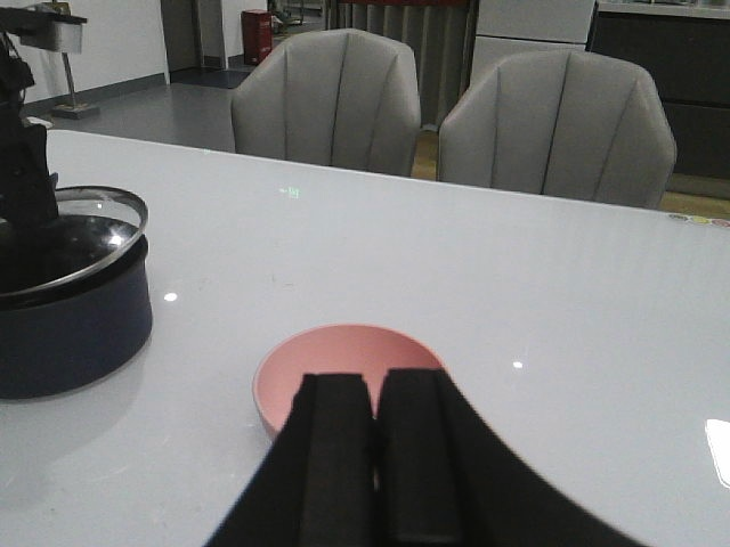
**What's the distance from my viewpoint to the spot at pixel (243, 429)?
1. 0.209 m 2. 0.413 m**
2.

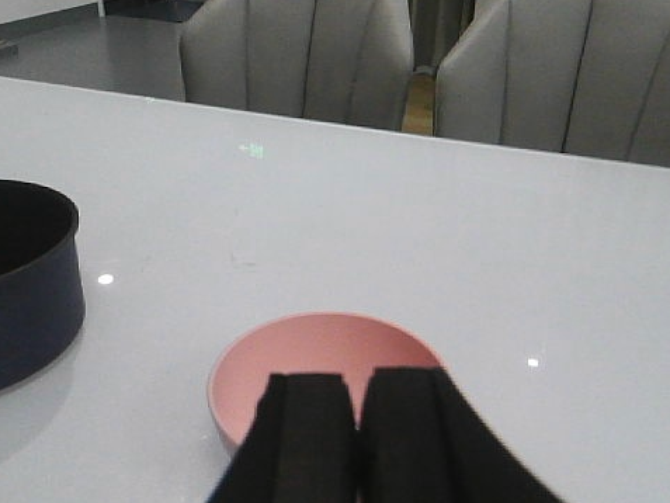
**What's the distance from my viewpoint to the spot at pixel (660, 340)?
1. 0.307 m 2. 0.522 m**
2.

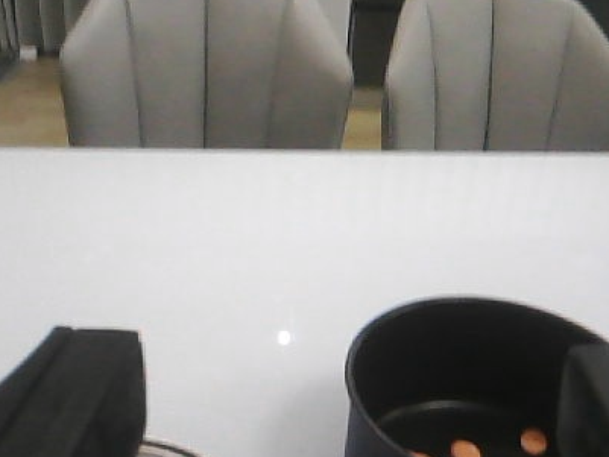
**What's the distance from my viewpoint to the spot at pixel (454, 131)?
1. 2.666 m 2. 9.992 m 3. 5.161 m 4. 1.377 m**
4.

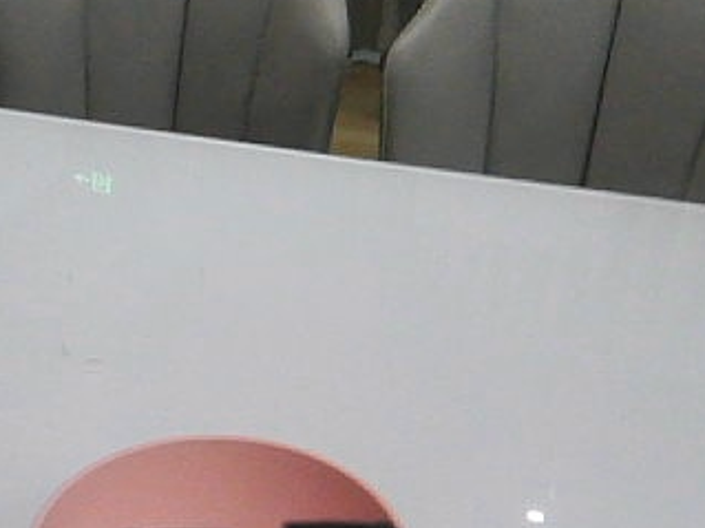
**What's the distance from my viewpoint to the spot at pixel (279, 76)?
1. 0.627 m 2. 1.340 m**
2.

